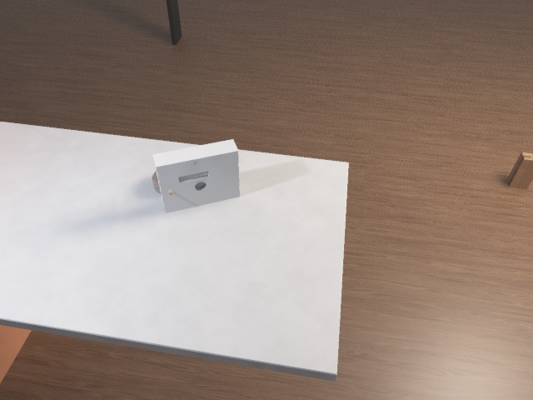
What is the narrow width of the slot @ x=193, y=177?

0.02 m

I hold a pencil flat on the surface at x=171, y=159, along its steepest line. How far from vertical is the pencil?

88°

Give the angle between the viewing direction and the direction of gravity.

45°

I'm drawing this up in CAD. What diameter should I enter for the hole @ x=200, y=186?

0.03 m

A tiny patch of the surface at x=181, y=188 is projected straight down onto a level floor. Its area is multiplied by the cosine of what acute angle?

90°

